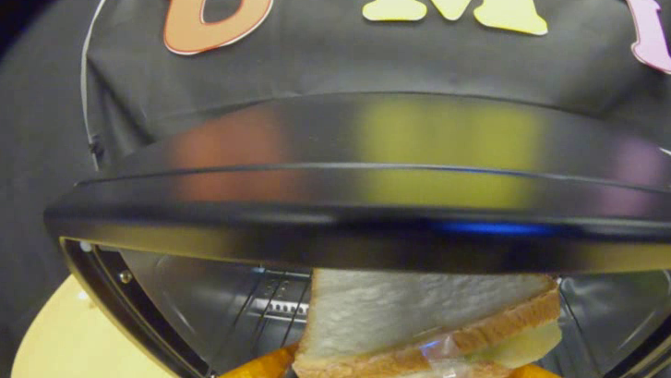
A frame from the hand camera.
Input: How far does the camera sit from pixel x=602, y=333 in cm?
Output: The camera is 9.4 cm from pixel x=602, y=333.
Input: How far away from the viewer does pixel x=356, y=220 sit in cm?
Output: Maybe 5.5 cm.
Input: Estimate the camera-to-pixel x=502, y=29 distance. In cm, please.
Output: Pixel x=502, y=29 sits about 40.3 cm away.
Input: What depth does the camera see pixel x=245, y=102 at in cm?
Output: It's roughly 53.2 cm from the lens.
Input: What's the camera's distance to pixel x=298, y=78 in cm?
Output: About 50.2 cm from the camera.
